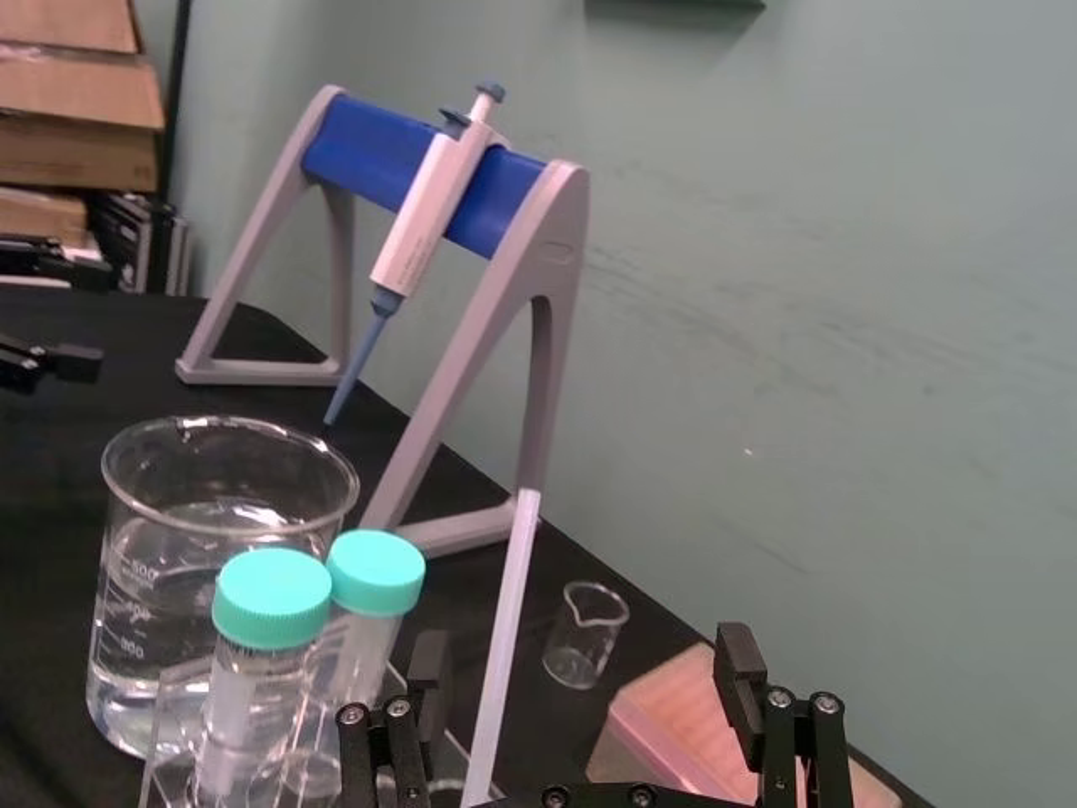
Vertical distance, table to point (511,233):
22.4 cm
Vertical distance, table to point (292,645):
11.2 cm
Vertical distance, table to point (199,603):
9.0 cm
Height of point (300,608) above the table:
12.5 cm
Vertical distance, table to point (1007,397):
21.7 cm
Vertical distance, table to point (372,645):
9.6 cm
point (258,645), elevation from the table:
11.2 cm
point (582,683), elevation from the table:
0.0 cm
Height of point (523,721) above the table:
0.0 cm
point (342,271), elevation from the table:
11.6 cm
